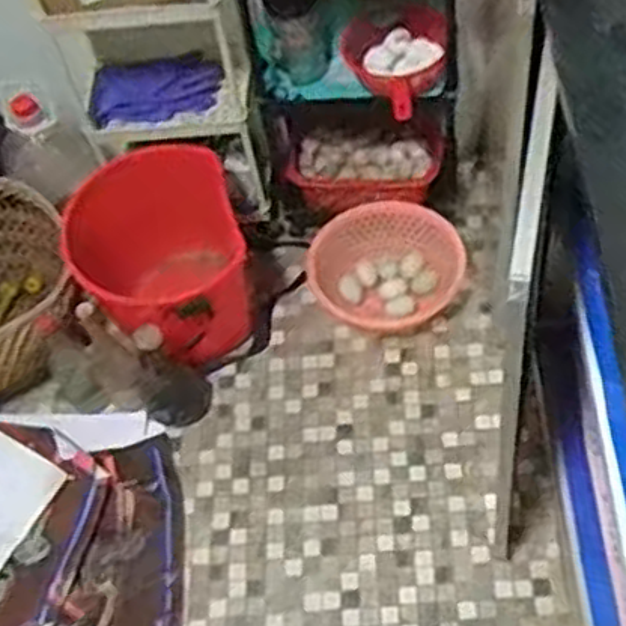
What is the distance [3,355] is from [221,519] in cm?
42.3

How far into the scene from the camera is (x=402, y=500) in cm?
149.9

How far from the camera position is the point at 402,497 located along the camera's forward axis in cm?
150.3

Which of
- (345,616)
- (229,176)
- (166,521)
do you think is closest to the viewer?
(345,616)

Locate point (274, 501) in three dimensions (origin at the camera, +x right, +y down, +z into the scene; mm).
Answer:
(-62, 308, 1526)

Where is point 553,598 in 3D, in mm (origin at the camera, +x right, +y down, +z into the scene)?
(362, 430, 1377)

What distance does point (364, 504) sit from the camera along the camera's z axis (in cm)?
150.3

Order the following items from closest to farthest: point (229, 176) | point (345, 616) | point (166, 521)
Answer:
point (345, 616) → point (166, 521) → point (229, 176)

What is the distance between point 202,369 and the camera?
168.1cm

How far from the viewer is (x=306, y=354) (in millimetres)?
1686

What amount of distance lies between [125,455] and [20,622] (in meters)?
0.314

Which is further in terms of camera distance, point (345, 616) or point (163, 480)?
point (163, 480)

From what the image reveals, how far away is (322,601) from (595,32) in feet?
2.931

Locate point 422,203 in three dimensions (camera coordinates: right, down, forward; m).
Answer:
(0.201, -0.198, 1.740)

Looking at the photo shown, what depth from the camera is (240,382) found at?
1.668 meters

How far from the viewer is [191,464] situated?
5.204 ft

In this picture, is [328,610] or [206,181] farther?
[206,181]

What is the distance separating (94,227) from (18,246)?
7.77 inches

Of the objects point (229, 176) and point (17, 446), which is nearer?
point (17, 446)

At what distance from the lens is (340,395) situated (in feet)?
5.350

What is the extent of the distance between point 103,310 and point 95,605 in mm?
487

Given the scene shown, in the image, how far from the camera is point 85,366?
167.5 centimetres

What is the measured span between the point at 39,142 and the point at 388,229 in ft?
2.064
